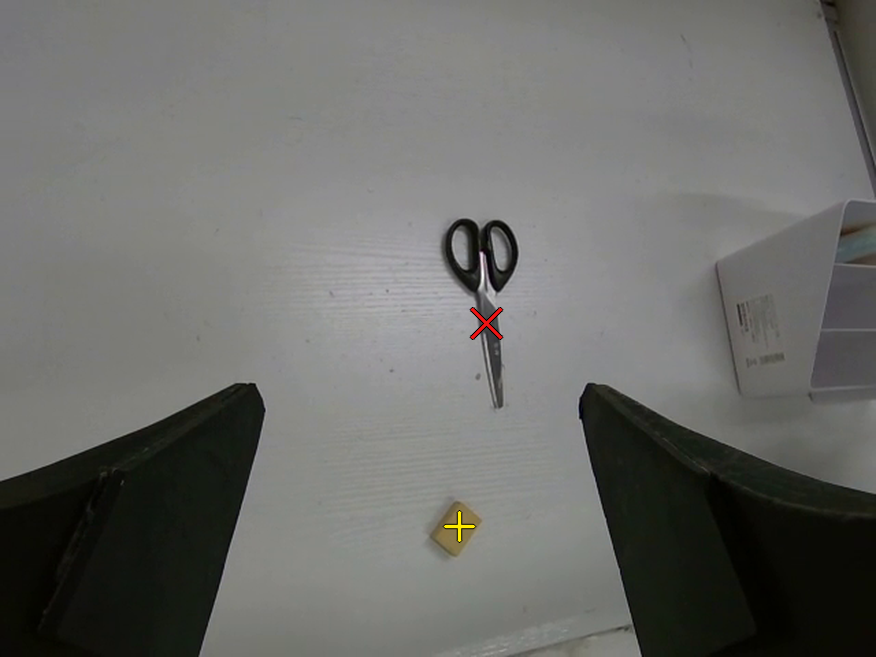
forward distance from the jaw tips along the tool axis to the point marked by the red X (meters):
0.202
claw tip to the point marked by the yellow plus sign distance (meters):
0.267
